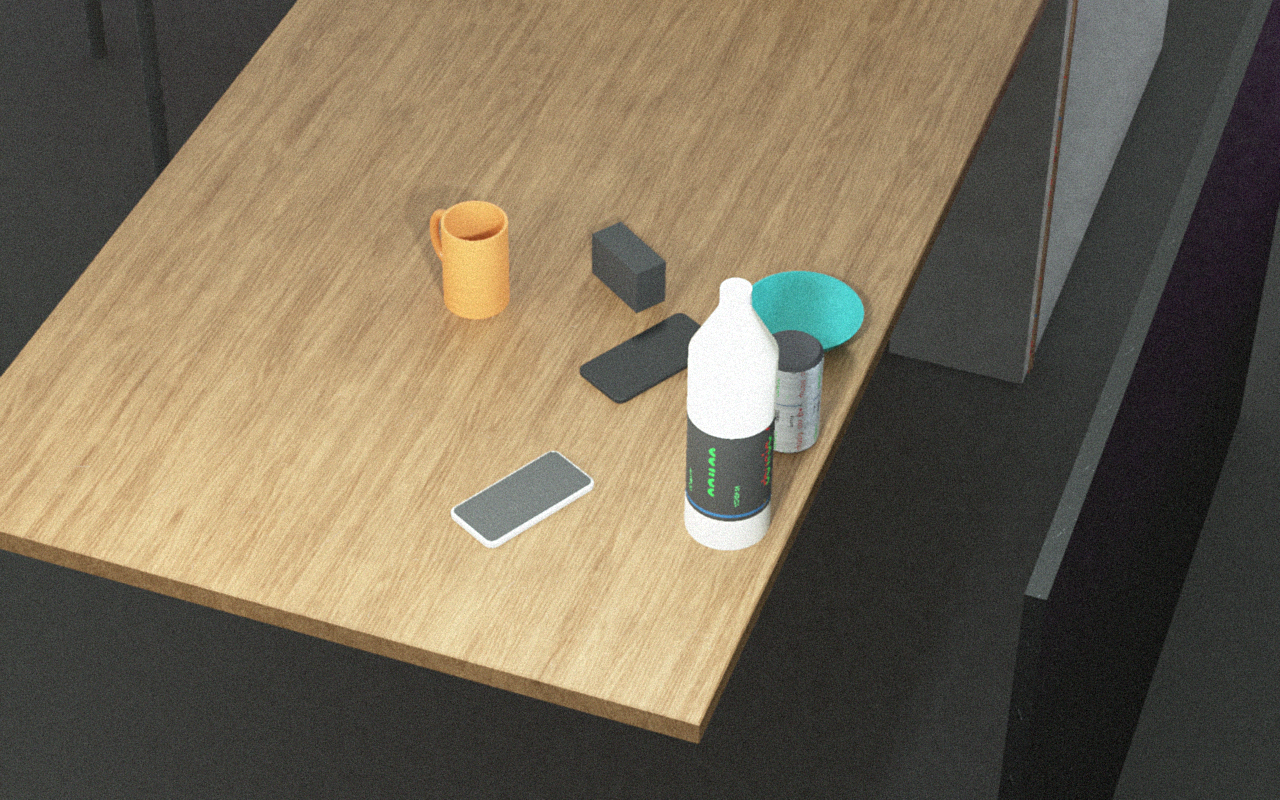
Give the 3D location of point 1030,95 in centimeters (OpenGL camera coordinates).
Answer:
(52.6, 41.0, -419.0)

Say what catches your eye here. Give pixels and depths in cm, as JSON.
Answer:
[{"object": "bottle", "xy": [730, 424], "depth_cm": 305.6}, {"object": "can", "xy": [797, 391], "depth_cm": 321.7}]

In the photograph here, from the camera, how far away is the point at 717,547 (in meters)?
3.171

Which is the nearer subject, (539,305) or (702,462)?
(702,462)

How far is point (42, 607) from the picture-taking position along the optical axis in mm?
4172

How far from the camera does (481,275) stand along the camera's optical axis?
339.8cm

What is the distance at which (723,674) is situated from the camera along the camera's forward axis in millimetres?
3045

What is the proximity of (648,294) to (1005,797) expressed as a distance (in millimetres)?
804

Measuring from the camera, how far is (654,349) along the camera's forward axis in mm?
3391

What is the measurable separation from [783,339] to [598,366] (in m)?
0.240

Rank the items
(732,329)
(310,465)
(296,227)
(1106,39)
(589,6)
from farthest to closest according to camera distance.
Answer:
(1106,39), (589,6), (296,227), (310,465), (732,329)

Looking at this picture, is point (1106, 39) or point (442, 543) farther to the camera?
point (1106, 39)

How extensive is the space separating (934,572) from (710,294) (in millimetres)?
900

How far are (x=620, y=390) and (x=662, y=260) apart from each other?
0.174m

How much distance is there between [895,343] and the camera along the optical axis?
14.947 ft

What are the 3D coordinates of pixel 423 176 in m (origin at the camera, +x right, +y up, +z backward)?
(-0.253, 0.261, -3.629)

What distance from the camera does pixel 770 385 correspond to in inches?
119.96

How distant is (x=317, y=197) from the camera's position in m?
3.597
